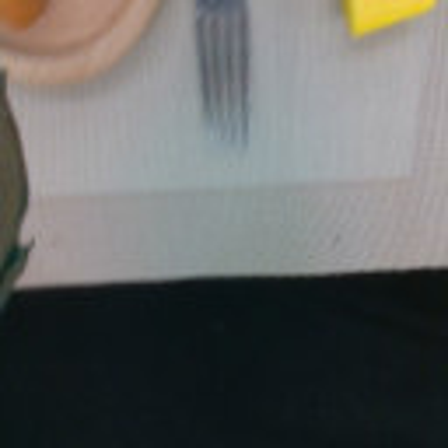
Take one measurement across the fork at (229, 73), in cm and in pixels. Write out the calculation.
Real span ≈ 2.4 cm
Edges: (201, 73), (246, 73)
Span in the image = 246 − 201 = 45 px
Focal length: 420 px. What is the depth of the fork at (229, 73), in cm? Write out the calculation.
Distance from the camera = focal length × real span ÷ span in the image = 420 × 2.4 ÷ 45 = 22.4 cm
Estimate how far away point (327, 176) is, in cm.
25.1
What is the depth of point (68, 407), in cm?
31.3
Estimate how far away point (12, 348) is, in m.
0.29
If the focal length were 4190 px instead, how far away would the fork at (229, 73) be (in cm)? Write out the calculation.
Distance from the camera = focal length × real span ÷ span in the image = 4190 × 2.4 ÷ 45 = 223.5 cm
